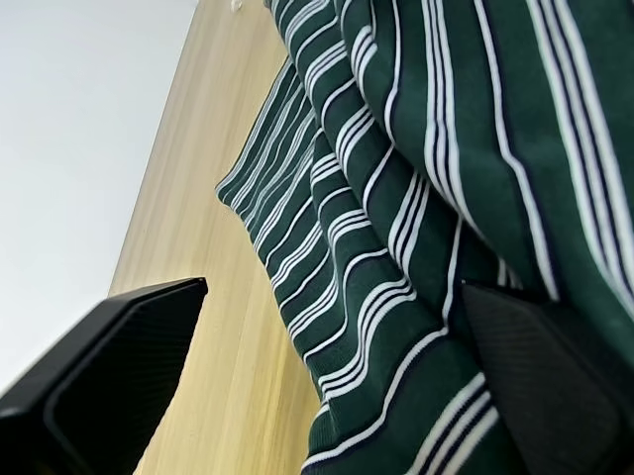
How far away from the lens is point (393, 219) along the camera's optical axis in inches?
4.10

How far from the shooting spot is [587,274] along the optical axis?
0.210ft

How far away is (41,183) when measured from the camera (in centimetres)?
54.3

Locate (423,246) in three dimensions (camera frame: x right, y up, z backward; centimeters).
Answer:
(3.2, 0.3, -9.4)

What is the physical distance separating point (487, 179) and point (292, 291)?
0.354 feet

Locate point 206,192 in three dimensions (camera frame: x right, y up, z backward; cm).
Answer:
(-12.8, 7.2, -33.4)

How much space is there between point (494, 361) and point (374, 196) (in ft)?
0.226

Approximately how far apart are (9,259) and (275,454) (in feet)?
2.131

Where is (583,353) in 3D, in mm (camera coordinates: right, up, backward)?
(45, -17, -52)

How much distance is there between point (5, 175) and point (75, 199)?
0.105 m

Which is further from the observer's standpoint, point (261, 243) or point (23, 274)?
point (23, 274)

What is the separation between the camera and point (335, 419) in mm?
104

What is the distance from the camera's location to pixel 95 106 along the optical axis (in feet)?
1.950

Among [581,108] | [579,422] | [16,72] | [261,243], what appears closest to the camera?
[579,422]

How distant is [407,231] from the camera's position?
9.9 cm

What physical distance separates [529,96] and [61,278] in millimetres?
739

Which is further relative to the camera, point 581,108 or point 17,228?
point 17,228

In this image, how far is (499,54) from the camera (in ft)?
0.287

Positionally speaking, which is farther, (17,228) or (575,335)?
(17,228)

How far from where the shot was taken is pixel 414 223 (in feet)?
0.324

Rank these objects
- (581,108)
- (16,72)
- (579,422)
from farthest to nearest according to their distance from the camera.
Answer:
(16,72), (581,108), (579,422)

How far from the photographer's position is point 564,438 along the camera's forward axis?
0.174ft

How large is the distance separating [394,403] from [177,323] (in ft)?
0.212
